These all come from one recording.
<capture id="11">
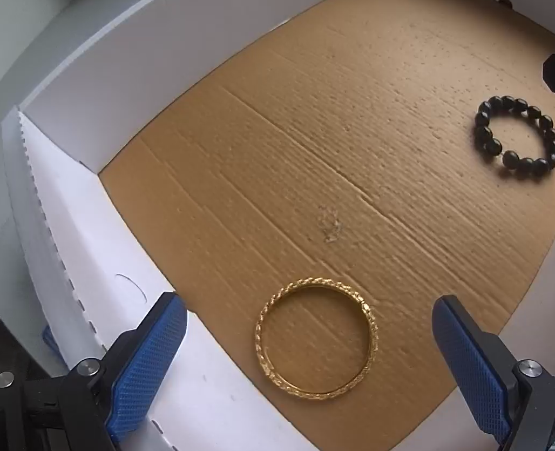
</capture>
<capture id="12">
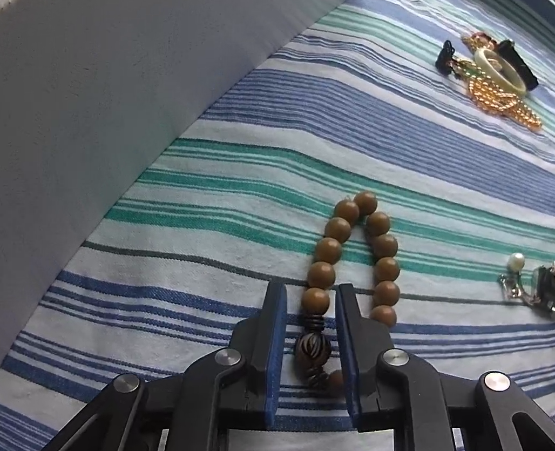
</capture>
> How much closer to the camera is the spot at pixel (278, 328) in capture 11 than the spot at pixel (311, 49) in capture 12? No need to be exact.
3 cm.
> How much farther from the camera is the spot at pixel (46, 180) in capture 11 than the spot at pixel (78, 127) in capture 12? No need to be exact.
7 cm.
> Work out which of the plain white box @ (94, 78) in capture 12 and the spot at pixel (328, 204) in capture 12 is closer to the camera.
The plain white box @ (94, 78) in capture 12.
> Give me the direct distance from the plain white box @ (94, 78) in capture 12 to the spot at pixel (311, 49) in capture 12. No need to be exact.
18 cm.
